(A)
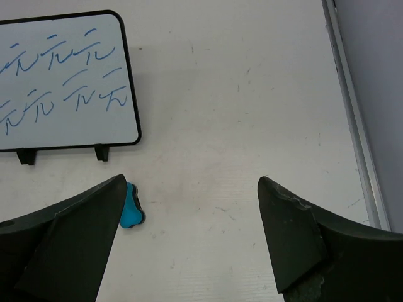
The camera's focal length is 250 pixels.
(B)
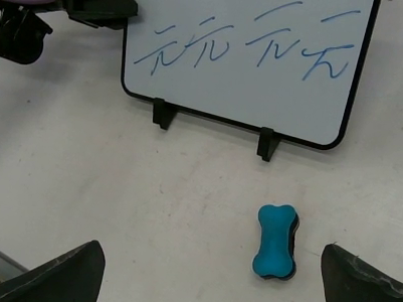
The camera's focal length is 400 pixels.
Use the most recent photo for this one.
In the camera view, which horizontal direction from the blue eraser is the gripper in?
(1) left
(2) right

1

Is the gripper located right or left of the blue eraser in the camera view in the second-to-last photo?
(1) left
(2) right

2

